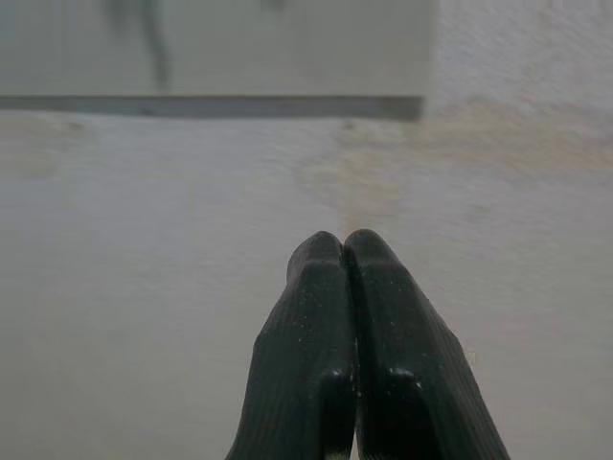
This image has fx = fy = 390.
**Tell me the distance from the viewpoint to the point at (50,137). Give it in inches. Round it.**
9 in

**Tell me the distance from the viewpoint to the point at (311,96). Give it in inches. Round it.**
7 in

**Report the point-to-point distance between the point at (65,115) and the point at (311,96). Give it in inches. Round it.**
6 in

